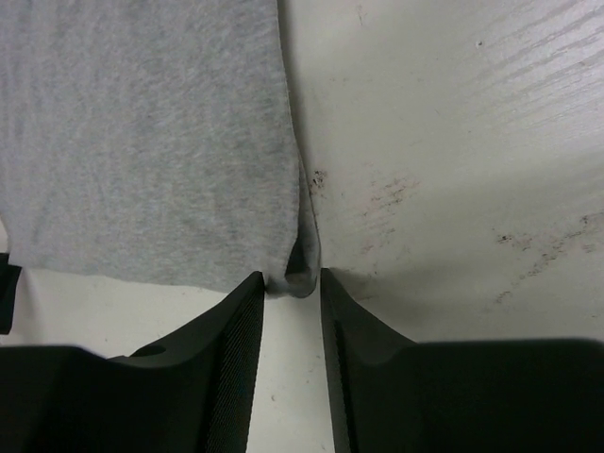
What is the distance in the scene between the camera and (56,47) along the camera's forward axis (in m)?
0.26

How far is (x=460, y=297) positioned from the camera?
0.397 feet

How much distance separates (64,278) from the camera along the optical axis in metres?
0.34

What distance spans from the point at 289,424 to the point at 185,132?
0.16 metres

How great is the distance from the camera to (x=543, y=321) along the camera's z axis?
0.353 ft

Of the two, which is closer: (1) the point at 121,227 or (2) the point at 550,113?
(2) the point at 550,113

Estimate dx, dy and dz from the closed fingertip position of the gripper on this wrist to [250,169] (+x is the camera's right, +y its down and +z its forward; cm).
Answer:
(-1.8, -4.5, 1.2)

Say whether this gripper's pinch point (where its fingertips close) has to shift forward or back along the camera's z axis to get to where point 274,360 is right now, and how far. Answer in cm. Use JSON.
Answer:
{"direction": "forward", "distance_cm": 3.4}

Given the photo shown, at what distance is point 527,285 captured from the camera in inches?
4.26

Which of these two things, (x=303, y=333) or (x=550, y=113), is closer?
(x=550, y=113)

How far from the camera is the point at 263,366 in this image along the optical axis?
0.19 meters

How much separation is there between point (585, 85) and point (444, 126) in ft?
0.12

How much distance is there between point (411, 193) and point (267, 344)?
106 millimetres

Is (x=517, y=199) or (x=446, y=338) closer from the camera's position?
(x=517, y=199)

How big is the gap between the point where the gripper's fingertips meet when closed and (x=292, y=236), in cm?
1.7

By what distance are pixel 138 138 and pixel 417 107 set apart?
16.5 cm

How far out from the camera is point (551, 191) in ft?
0.33

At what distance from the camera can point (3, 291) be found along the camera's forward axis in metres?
0.40

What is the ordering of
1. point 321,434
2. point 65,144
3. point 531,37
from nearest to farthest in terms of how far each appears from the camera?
point 531,37 → point 321,434 → point 65,144

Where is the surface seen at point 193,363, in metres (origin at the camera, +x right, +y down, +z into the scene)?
(-0.019, 0.023, 0.063)

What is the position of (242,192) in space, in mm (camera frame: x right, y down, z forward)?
(-28, -17, 167)

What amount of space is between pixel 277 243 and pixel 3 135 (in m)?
0.37

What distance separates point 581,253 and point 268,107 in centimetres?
11.7

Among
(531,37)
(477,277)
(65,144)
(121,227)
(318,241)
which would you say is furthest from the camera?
(65,144)

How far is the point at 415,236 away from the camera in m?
0.13

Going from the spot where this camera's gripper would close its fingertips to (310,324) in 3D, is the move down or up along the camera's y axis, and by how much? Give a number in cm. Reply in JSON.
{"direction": "down", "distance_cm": 2.2}

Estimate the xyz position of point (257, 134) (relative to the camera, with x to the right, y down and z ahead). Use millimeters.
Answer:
(-19, -40, 155)
